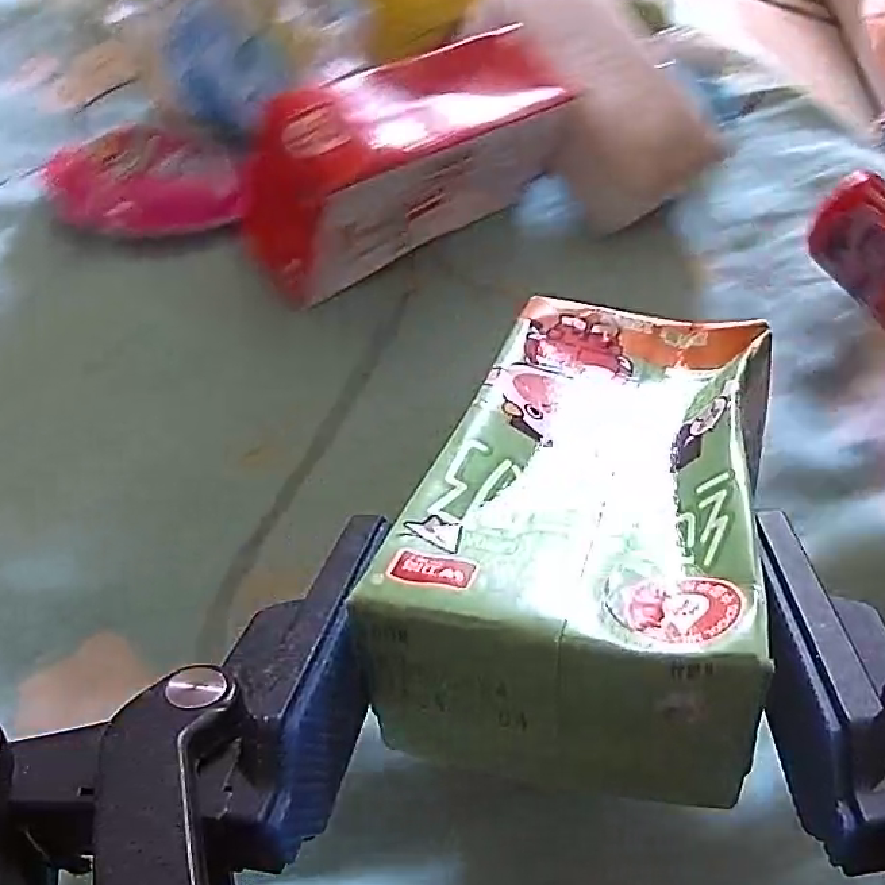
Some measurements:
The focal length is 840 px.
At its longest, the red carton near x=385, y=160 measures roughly 9.0 centimetres.
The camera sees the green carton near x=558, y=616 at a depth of 8.8 centimetres.
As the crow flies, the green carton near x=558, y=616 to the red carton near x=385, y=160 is 12.4 centimetres.
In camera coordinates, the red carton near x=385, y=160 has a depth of 18.4 centimetres.
